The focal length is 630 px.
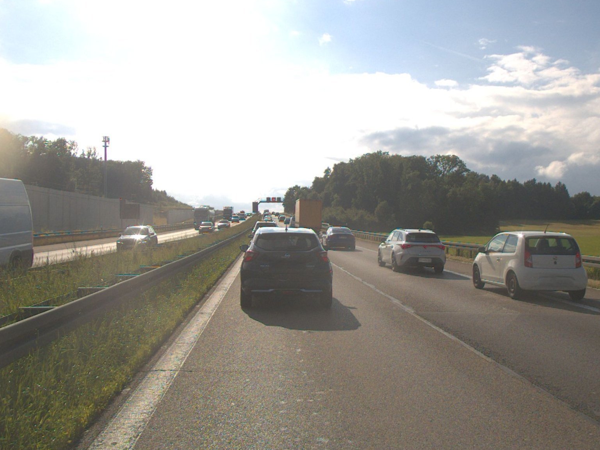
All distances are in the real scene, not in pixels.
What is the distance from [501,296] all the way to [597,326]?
4476 mm

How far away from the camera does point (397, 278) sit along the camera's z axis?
18948 mm

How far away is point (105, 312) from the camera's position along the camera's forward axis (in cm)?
769

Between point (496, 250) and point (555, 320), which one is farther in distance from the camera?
point (496, 250)

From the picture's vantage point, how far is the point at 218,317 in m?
10.6

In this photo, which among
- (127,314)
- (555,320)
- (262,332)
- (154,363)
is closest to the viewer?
(154,363)

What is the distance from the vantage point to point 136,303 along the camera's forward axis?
9413mm

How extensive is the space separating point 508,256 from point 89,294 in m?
9.96

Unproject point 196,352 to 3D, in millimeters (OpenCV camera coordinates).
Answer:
(-1268, 1486, 7741)

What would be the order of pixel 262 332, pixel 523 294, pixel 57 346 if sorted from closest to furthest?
pixel 57 346 → pixel 262 332 → pixel 523 294

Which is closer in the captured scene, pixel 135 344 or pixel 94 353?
pixel 94 353

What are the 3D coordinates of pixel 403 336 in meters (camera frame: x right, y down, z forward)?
(1.45, 1.50, 8.89)

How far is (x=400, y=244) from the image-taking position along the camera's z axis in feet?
71.1

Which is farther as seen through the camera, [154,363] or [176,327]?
[176,327]

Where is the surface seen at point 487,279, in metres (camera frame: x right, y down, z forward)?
(4.72, 1.32, 15.90)

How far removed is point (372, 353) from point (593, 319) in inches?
201

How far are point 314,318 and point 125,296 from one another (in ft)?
10.6

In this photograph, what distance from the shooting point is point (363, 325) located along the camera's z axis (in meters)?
9.96

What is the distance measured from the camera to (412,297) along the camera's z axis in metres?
14.0

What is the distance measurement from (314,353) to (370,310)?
4016 millimetres

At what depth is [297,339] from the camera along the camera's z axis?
8.56m

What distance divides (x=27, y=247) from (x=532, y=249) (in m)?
12.9

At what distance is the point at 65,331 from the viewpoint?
19.4 ft
